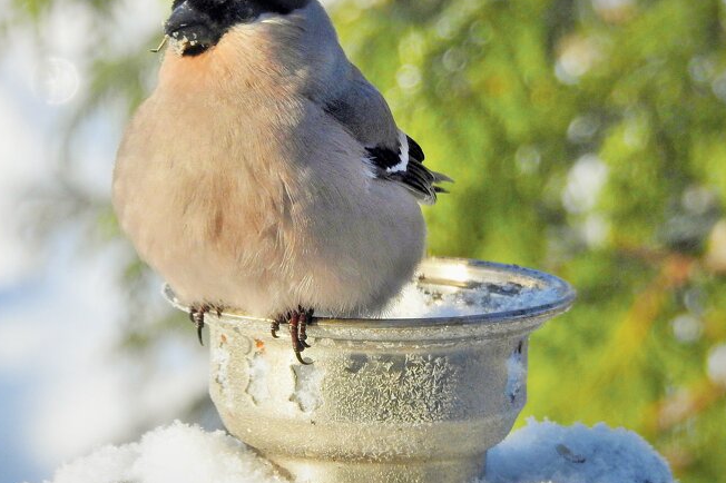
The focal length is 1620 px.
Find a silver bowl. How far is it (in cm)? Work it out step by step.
Location: (388, 384)
Edge pixels: (227, 426), (570, 305)
Apparent size = √((570 - 227)² + (426 - 305)²) = 364 px
Real size ≈ 10.5 cm
Depth = focal length × real size / apparent size = 1620 × 10.5 / 364 = 46.7 cm
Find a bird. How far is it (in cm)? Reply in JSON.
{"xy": [268, 159], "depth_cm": 49.3}
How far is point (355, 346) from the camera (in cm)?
45.8
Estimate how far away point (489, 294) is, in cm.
53.2
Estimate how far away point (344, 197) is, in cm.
50.2
